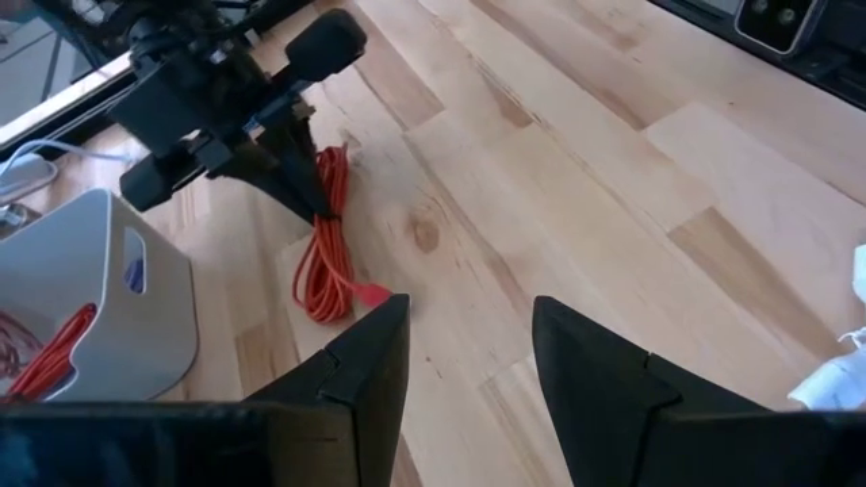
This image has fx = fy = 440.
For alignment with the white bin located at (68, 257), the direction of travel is left.
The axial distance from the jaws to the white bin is 21.5 cm.
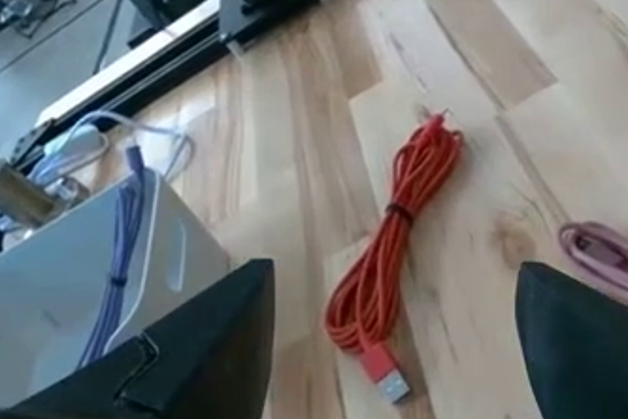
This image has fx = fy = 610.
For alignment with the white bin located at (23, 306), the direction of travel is left.
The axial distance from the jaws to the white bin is 30.2 cm.
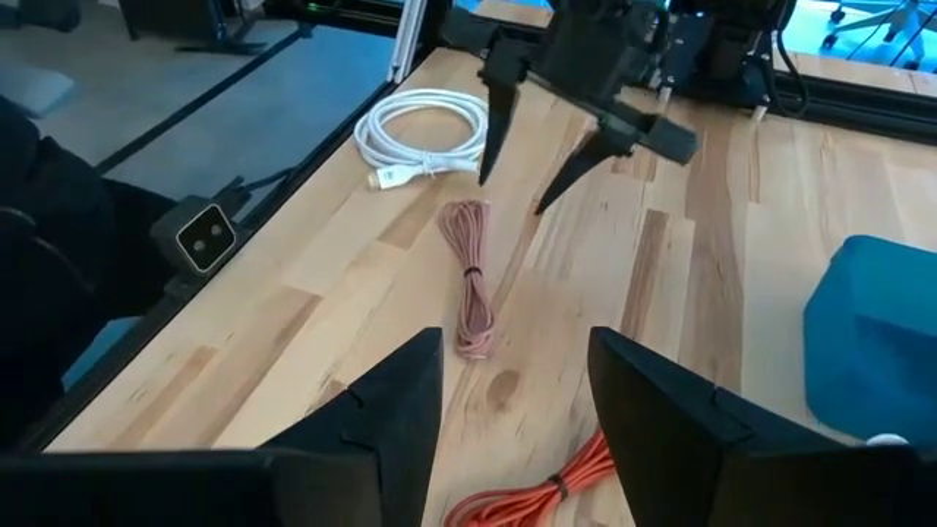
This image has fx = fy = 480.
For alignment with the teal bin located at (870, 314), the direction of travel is right.
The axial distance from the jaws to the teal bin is 23.1 cm.
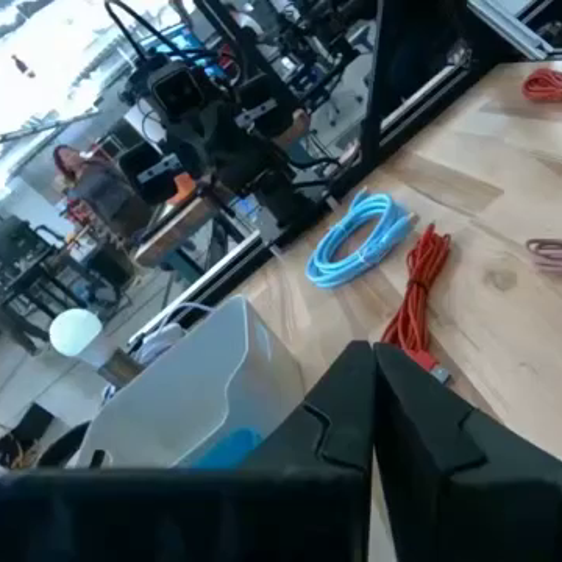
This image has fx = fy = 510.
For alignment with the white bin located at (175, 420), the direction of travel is left.
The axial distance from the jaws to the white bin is 32.7 cm.
